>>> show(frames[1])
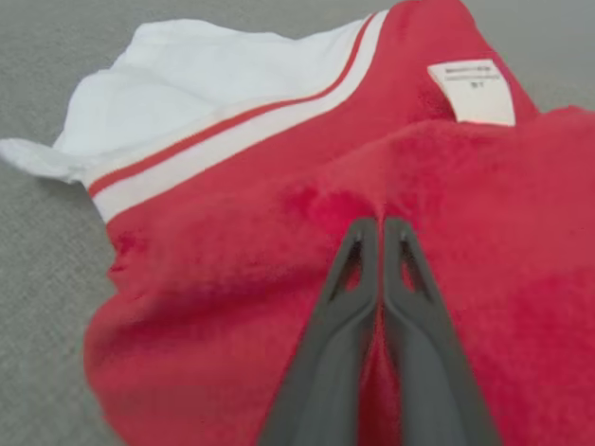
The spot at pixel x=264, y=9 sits 0.27 m from the camera.
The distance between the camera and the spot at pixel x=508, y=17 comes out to 0.47 m.
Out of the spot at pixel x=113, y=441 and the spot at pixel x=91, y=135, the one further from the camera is the spot at pixel x=91, y=135.
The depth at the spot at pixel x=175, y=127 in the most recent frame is 0.19 m.
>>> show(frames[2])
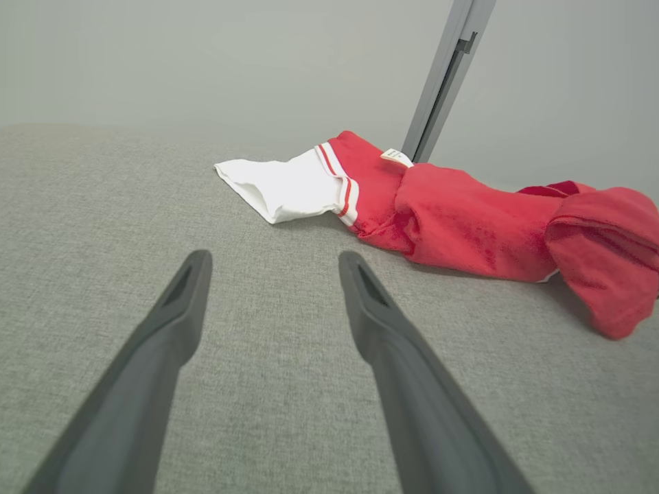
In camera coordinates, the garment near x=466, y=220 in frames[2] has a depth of 0.25 m.
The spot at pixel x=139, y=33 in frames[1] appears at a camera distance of 0.24 m.
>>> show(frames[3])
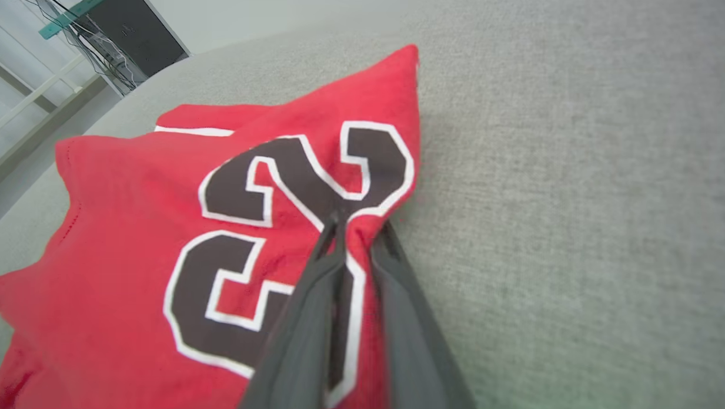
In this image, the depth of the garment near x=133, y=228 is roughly 0.14 m.
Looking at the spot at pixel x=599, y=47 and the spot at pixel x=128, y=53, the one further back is the spot at pixel x=128, y=53.
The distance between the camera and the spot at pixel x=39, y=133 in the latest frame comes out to 2.14 m.
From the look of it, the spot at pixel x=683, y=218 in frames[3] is 0.08 m from the camera.
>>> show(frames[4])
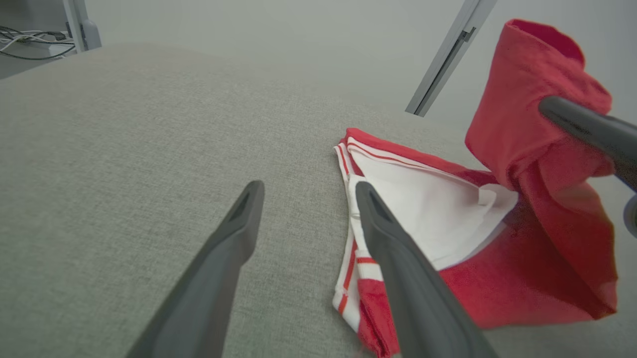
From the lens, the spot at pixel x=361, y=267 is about 0.15 m away.
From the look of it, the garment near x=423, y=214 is 0.21 m from the camera.
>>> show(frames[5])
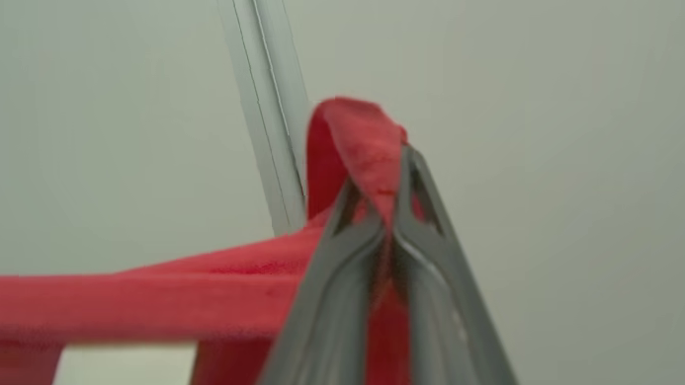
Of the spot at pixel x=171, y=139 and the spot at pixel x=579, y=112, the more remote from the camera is the spot at pixel x=171, y=139.
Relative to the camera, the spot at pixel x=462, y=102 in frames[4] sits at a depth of 0.69 m.
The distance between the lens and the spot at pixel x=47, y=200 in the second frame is 0.24 m.
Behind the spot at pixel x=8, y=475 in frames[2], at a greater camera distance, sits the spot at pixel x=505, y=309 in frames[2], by 0.13 m.
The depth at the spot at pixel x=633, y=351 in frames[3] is 0.07 m.
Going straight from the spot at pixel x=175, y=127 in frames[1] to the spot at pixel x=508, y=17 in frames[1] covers 0.44 m.
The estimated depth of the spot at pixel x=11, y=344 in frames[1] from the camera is 0.14 m.
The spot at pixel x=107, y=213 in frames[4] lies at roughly 0.16 m from the camera.
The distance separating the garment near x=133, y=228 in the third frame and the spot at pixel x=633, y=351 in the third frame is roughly 0.19 m.
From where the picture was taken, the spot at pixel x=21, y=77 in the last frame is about 0.65 m away.
